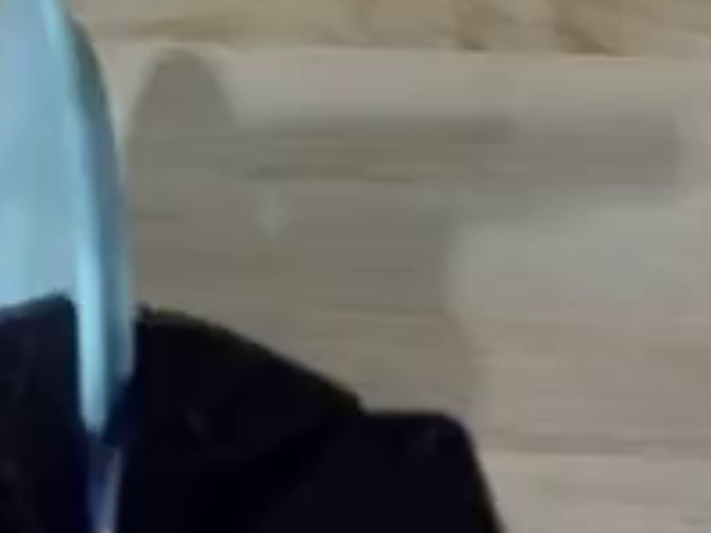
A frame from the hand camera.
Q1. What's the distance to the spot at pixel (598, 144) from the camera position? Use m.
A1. 0.471 meters

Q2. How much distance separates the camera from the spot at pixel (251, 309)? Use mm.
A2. 453 millimeters

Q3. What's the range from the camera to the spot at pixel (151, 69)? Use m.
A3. 0.448 meters

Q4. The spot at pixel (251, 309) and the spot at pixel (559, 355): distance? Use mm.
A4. 105 millimeters

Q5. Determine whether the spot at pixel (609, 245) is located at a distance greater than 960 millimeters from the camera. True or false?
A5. False

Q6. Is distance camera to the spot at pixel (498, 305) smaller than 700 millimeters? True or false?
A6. True

